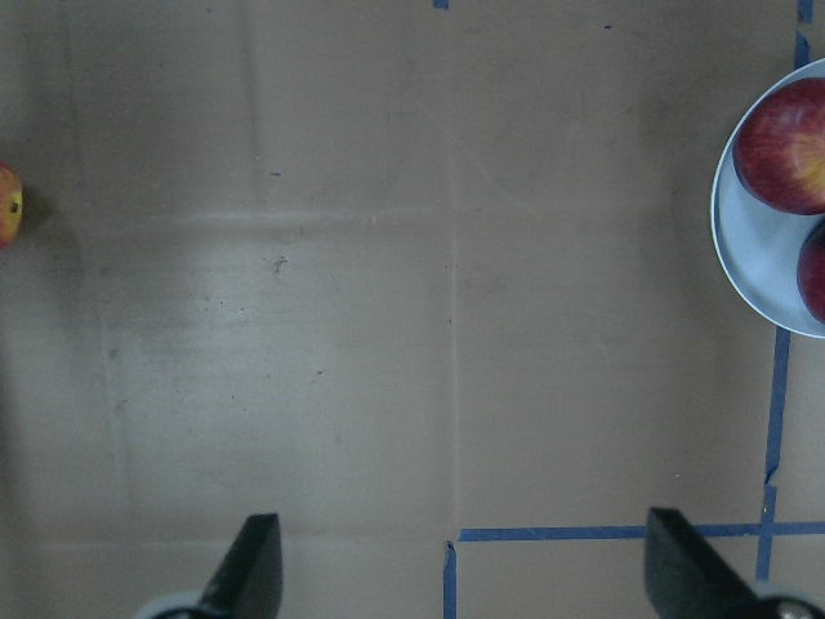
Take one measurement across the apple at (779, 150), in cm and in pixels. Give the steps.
True span ≈ 7.1 cm
Endpoints: (779, 88), (779, 209)
Span in pixels = 209 - 88 = 121 px
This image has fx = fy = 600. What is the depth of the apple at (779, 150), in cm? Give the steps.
Distance from the camera = focal length · true span / span in pixels = 600 · 7.1 / 121 = 35.2 cm
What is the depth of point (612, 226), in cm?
41.1
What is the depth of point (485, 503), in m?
0.444
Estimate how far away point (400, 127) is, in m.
0.403
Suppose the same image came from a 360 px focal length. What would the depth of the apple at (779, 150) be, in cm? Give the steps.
Distance from the camera = focal length · true span / span in pixels = 360 · 7.1 / 121 = 21.1 cm
